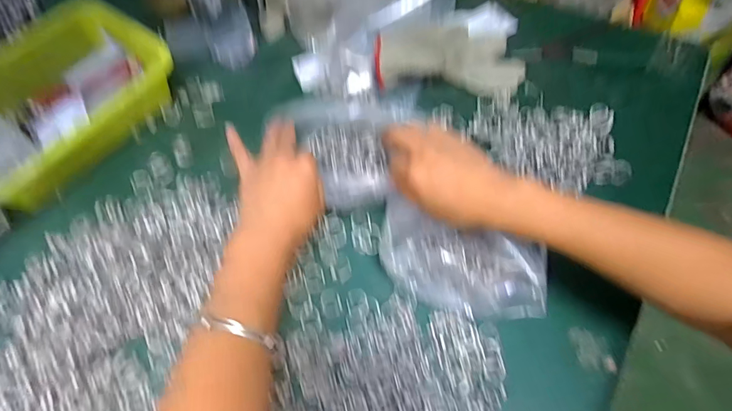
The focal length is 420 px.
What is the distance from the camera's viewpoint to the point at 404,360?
15.39 inches

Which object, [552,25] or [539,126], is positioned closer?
[539,126]

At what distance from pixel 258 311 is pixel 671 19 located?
141.8 centimetres

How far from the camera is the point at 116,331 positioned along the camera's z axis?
0.40 metres

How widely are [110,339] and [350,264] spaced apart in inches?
9.36

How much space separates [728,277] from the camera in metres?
0.29

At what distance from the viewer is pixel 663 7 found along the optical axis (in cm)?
118.8

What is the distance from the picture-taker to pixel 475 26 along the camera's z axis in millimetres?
638

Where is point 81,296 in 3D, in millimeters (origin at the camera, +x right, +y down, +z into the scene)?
(-268, 86, 396)

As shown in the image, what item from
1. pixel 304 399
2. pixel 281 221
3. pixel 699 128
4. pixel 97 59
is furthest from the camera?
pixel 699 128

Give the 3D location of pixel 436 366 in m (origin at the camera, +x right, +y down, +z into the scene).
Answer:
(0.065, 0.150, 0.388)

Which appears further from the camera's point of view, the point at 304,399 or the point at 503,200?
the point at 304,399

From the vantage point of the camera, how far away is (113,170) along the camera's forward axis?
53.0 centimetres

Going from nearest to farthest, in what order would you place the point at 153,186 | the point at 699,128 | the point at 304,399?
the point at 304,399, the point at 153,186, the point at 699,128

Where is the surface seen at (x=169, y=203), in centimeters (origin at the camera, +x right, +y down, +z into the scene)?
(-21.3, -0.1, 45.8)

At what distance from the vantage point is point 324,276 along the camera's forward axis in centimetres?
43.8

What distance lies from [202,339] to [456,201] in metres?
0.22

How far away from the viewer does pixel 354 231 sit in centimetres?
46.2

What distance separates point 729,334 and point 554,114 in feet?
0.98

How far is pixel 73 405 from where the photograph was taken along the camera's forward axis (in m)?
0.37

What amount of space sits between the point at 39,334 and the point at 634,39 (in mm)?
791

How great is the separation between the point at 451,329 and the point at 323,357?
0.12 m

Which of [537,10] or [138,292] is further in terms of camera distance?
[537,10]
